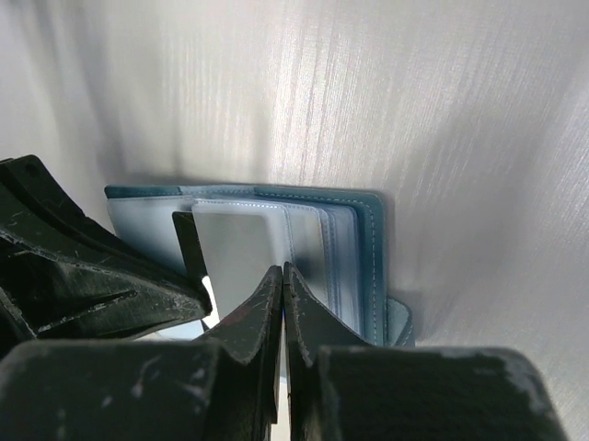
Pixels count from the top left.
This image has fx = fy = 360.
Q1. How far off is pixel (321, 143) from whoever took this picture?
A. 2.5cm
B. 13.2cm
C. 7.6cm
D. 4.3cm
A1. B

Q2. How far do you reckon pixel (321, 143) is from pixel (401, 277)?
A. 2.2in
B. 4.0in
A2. A

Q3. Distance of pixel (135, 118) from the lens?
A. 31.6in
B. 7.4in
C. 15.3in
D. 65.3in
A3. B

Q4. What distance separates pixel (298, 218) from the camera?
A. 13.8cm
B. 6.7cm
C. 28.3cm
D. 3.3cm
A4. A

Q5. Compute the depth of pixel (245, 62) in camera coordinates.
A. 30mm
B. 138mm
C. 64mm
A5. B

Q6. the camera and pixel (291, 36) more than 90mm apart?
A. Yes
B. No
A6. A

